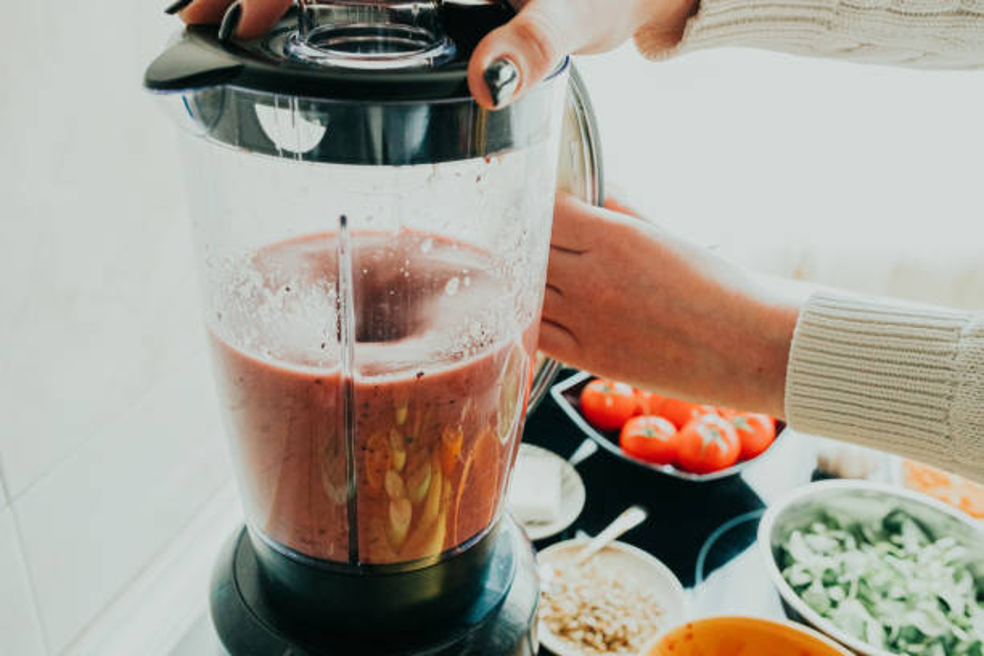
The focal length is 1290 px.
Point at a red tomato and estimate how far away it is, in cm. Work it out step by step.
Pixel: (650, 439)
Opposite edges: (623, 430), (676, 449)
Span in the image = sqrt((676 - 623)^2 + (449 - 430)^2) = 56 px
True span: about 4.0 cm
Distance = focal length * true span / span in the image = 1290 * 4.0 / 56 = 92.1 cm
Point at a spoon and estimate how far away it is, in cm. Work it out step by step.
Pixel: (613, 533)
Opposite edges: (574, 561), (645, 508)
Span in the image = sqrt((645 - 574)^2 + (561 - 508)^2) = 89 px
True span: about 5.9 cm
Distance = focal length * true span / span in the image = 1290 * 5.9 / 89 = 85.5 cm
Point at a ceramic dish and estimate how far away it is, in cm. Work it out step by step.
Pixel: (611, 438)
Opposite edges: (550, 393), (740, 471)
Span in the image = sqrt((740 - 550)^2 + (471 - 393)^2) = 205 px
True span: about 15.6 cm
Distance = focal length * true span / span in the image = 1290 * 15.6 / 205 = 98.2 cm
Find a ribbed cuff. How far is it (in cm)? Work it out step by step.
Pixel: (889, 378)
Opposite edges: (793, 341), (983, 415)
Span in the image = sqrt((983 - 793)^2 + (415 - 341)^2) = 204 px
True span: about 11.4 cm
Distance = focal length * true span / span in the image = 1290 * 11.4 / 204 = 72.1 cm
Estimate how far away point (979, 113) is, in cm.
122.5
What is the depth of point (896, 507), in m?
0.855
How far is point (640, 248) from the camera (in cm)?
75.3
